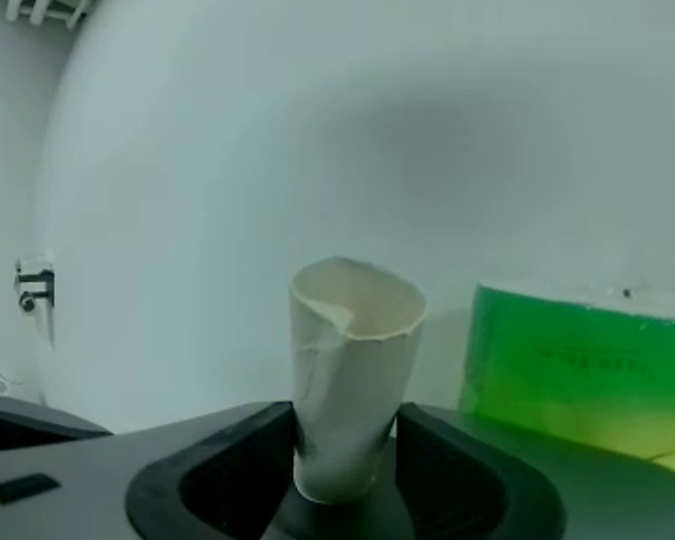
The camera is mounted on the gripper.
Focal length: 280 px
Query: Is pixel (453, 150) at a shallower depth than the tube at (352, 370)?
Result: no
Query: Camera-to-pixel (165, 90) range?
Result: 26.7 cm
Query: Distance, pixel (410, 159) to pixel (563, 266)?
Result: 10.2 cm
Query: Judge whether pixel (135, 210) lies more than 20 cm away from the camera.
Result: yes
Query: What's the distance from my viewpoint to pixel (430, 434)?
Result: 7.4 cm
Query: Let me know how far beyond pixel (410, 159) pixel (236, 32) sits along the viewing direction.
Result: 6.8 cm
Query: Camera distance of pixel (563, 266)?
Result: 11.8 cm
